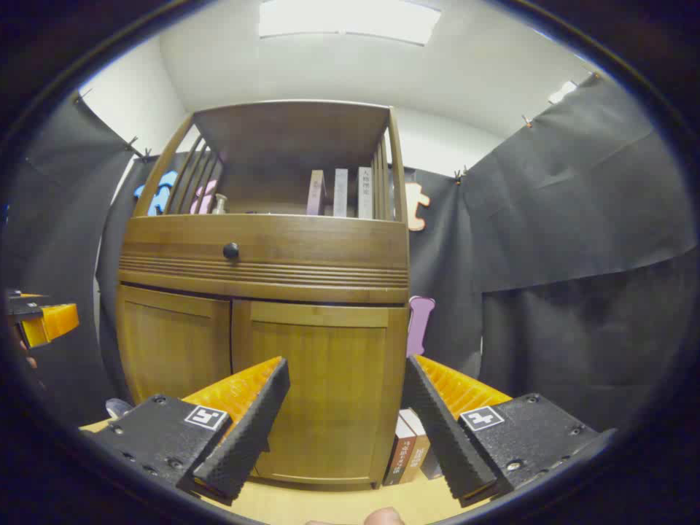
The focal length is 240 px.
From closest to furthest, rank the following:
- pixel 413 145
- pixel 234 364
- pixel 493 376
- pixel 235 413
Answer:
pixel 235 413 → pixel 234 364 → pixel 493 376 → pixel 413 145

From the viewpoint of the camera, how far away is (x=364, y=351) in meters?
0.340

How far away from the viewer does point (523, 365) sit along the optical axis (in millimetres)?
589

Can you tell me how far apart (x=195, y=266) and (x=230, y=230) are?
9.6 centimetres

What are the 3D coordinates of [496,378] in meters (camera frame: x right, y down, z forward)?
(0.591, 0.521, 0.698)

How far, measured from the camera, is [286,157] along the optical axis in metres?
0.702

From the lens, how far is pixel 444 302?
1.027 metres

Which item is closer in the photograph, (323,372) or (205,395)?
(205,395)

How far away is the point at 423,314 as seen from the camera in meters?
0.959

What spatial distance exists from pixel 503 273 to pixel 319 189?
0.779 metres

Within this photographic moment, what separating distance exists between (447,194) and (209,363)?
130.4cm

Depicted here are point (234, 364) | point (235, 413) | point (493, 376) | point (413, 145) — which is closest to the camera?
point (235, 413)

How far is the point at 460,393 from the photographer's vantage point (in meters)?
0.089

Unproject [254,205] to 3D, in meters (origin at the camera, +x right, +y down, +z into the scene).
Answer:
(-0.323, -0.221, 0.723)

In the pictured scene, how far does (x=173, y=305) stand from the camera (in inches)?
12.64

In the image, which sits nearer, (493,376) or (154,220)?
(154,220)

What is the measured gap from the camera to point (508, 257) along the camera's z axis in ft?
2.532

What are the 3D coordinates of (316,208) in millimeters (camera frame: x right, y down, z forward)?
(-100, -187, 685)

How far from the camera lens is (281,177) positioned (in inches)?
30.07

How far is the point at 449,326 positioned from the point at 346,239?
34.30 inches

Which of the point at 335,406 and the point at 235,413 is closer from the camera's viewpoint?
the point at 235,413

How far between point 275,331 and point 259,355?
0.054 meters

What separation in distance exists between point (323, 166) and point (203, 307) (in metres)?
0.662
